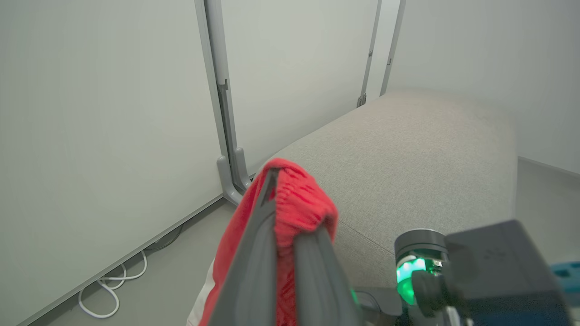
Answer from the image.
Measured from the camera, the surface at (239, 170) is 34.2 inches away.
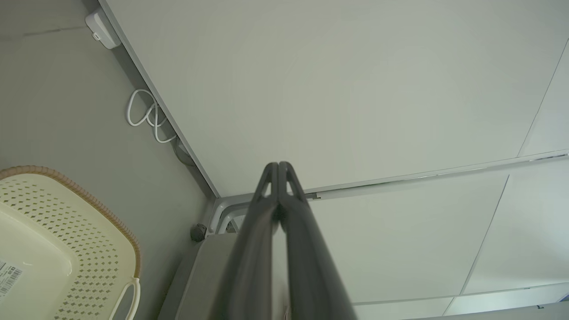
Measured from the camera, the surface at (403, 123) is 27.1 inches away.
